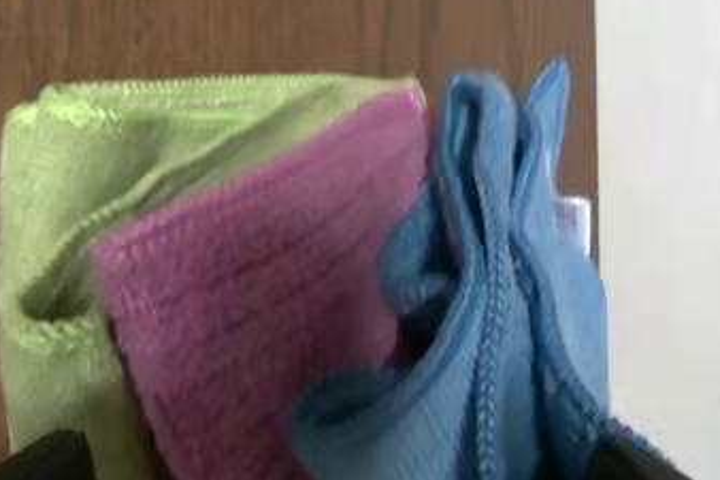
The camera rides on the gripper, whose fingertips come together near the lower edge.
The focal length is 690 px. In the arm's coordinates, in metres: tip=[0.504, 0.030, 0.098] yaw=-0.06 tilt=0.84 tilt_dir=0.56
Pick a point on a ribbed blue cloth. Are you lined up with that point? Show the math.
Ribbed blue cloth: at (442, 444)
Where the gripper would land if it went straight down: (189, 410)
Error right in the picture ≈ 0.039 m
Error up in the picture ≈ -0.008 m
Picture right, in the arm's axes = (cos(yaw), sin(yaw)) = (cos(-0.06), sin(-0.06)) = (0.998, -0.060)
Picture up, in the arm's axes = (-sin(yaw), cos(yaw)) = (0.060, 0.998)
Move = error right · picture right + error up · picture up = 0.039 · (0.998, -0.060) + (-0.008) · (0.060, 0.998) = (0.038, -0.010) m
Goal = tip + move = (0.504, 0.030) + (0.038, -0.010) = (0.542, 0.020) m
Distance to move = √(0.038² + (-0.010)²) = 0.039 m
Lined up (within 0.02 m)? 0.039 ≥ 0.02, so no
